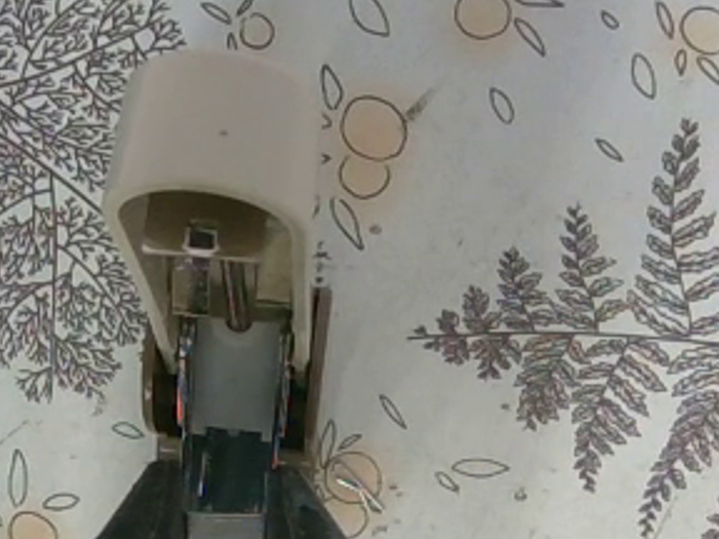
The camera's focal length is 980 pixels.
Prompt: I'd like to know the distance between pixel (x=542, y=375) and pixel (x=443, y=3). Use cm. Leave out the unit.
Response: 6.2

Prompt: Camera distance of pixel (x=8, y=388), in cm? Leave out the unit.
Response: 16.9

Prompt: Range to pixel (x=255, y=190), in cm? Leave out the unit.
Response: 9.3

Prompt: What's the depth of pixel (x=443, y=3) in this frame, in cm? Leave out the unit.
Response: 16.1

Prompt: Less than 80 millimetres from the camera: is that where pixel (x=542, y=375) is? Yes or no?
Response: No.

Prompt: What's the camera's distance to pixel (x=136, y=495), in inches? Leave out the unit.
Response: 4.9

